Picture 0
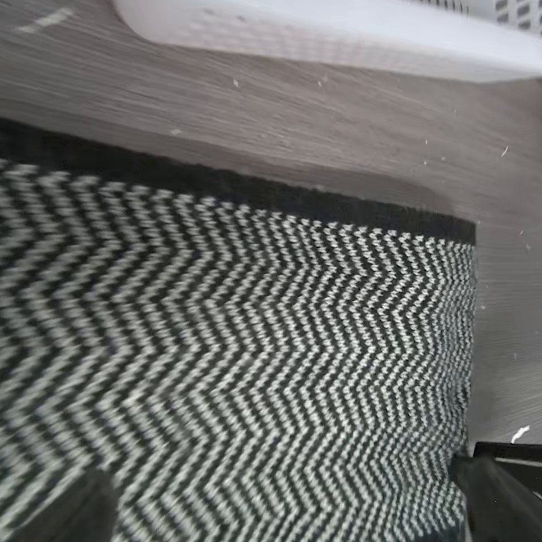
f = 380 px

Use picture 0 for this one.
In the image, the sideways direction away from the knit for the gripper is right.
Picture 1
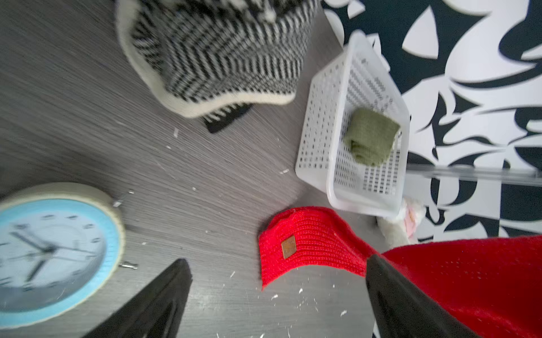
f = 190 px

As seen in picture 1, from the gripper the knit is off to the right.
